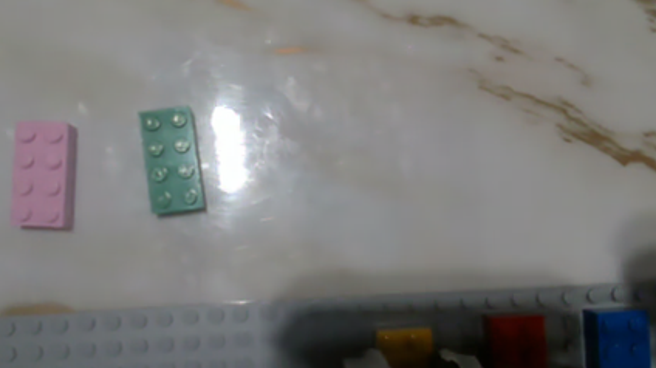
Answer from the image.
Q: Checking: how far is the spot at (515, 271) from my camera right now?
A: About 22.8 cm
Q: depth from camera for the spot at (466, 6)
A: About 23.4 cm
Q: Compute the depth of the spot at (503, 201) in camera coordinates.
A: About 23.0 cm
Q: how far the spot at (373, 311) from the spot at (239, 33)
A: About 9.9 cm
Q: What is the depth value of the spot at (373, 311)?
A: About 22.0 cm
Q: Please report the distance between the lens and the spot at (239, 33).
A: About 22.7 cm
